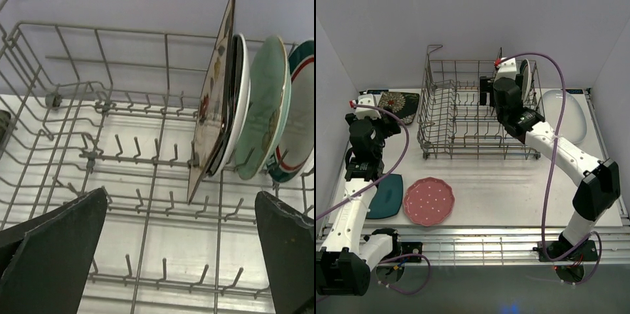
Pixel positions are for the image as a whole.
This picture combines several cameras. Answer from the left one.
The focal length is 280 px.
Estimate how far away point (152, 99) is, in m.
0.55
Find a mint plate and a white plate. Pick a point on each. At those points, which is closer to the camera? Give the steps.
Mint plate: at (266, 105), depth ≈ 36.6 cm
White plate: at (243, 91), depth ≈ 29.9 cm
Comparison: 29.9 < 36.6
Answer: white plate
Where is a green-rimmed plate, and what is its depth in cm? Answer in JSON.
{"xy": [305, 98], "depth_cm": 37.1}
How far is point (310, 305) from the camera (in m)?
0.08
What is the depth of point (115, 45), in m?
0.45
